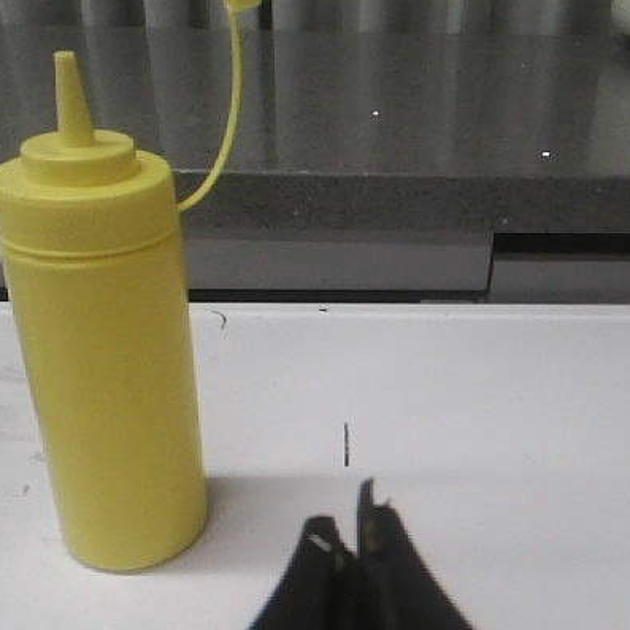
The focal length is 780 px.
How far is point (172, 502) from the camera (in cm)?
30.3
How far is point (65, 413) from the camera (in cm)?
27.0
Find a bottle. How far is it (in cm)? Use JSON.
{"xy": [88, 230], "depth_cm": 24.0}
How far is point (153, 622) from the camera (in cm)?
30.0
